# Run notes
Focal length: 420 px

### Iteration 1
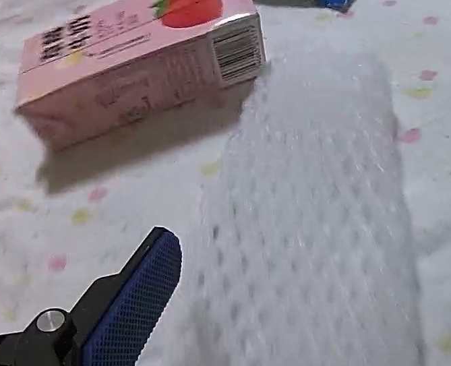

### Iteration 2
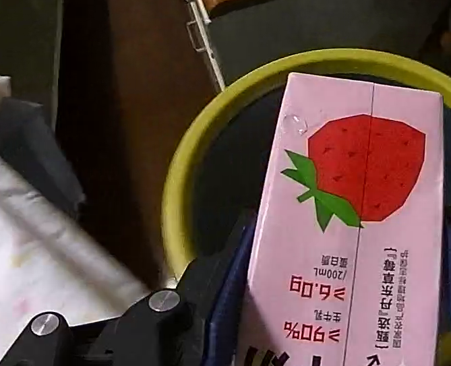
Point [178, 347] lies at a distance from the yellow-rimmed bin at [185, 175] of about 20 cm.
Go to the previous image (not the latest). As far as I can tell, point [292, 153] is 18 cm from the camera.
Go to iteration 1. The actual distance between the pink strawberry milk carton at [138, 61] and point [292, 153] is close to 8 cm.
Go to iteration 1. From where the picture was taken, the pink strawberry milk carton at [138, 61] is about 17 cm away.
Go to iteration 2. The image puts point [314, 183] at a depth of 10 cm.
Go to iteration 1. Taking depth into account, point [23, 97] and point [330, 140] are 14 cm apart.
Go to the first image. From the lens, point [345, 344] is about 14 cm away.
